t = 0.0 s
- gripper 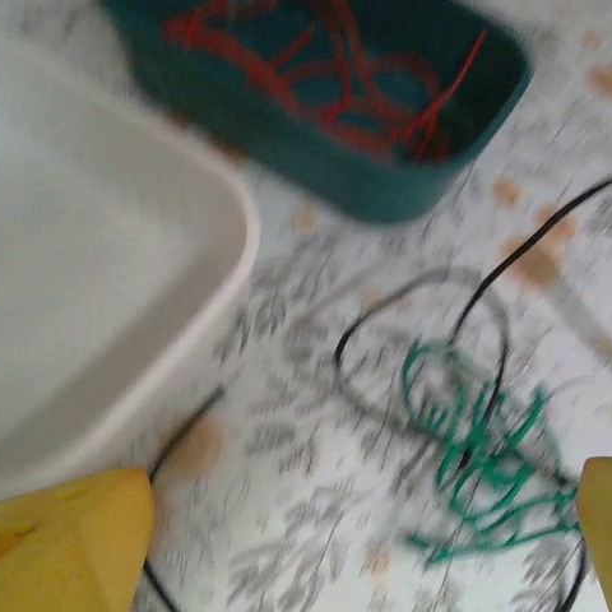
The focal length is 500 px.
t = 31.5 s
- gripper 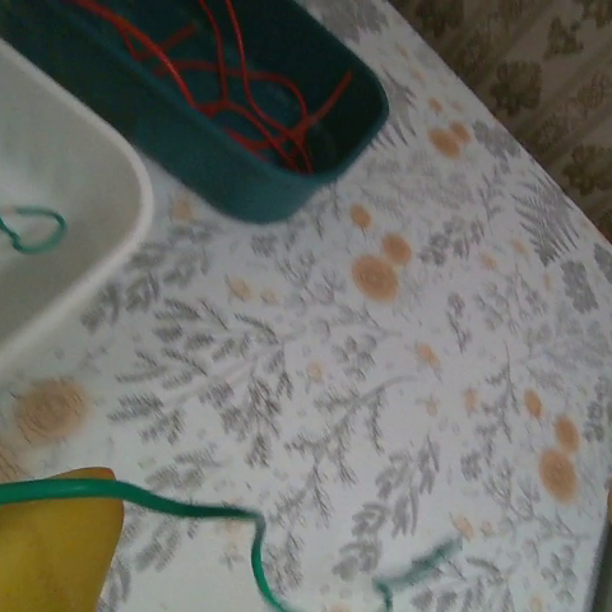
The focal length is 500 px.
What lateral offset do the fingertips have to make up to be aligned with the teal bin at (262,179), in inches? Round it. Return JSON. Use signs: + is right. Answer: {"right_in": -2}
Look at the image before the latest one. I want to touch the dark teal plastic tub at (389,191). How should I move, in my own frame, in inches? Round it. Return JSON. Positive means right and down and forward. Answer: {"right_in": 1, "down_in": -1, "forward_in": 7}
